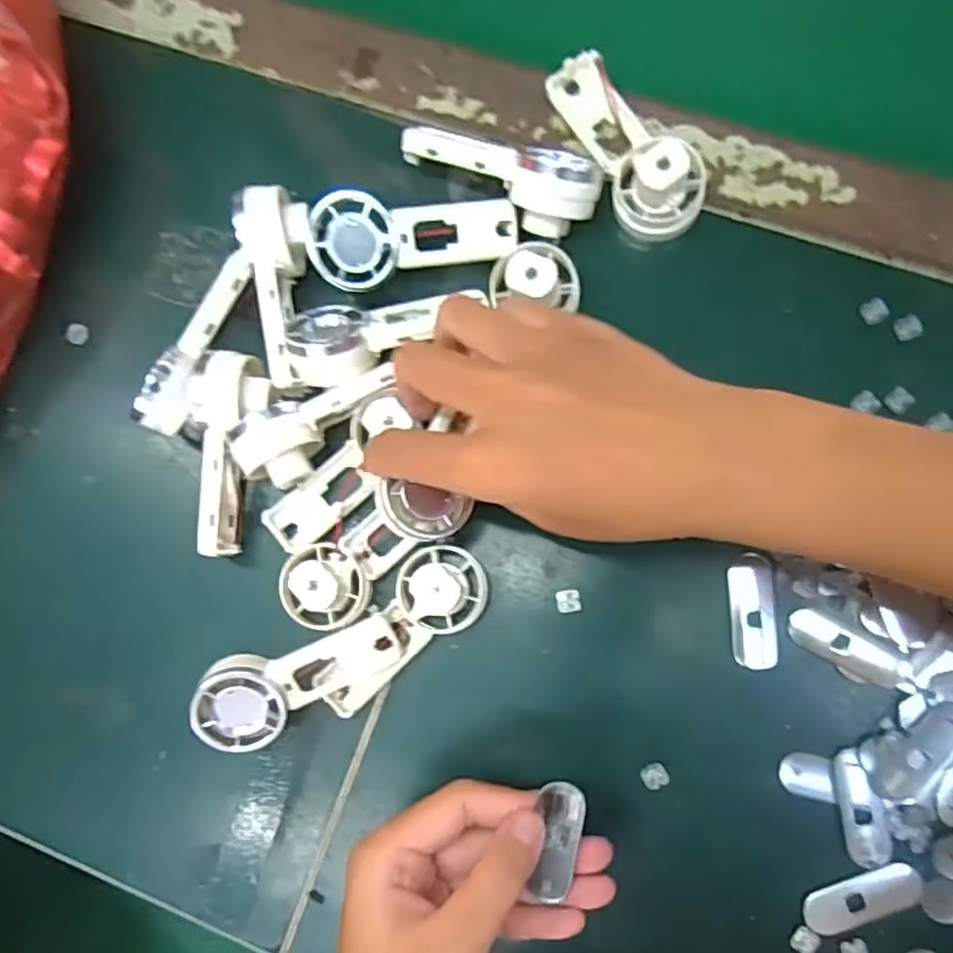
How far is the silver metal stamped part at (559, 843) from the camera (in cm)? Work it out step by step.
Edge pixels: (564, 781), (548, 906)
True size ≈ 4.8 cm
Size in the image = √((564 − 548)² + (906 − 781)²) = 126 px
Focal length ≈ 690 px
Depth = focal length × true size ÷ size in the image = 690 × 4.8 ÷ 126 = 26.3 cm
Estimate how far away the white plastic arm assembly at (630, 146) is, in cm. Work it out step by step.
Edge pixels: (580, 52), (684, 233)
True size ≈ 9.4 cm
Size in the image = √((684 − 580)² + (233 − 52)²) = 209 px
Depth = focal length × true size ÷ size in the image = 690 × 9.4 ÷ 209 = 31.0 cm
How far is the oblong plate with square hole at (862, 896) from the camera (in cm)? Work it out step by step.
Edge pixels: (804, 923), (922, 879)
True size ≈ 5.4 cm
Size in the image = √((922 − 804)² + (923 − 879)²) = 126 px
Depth = focal length × true size ÷ size in the image = 690 × 5.4 ÷ 126 = 29.6 cm
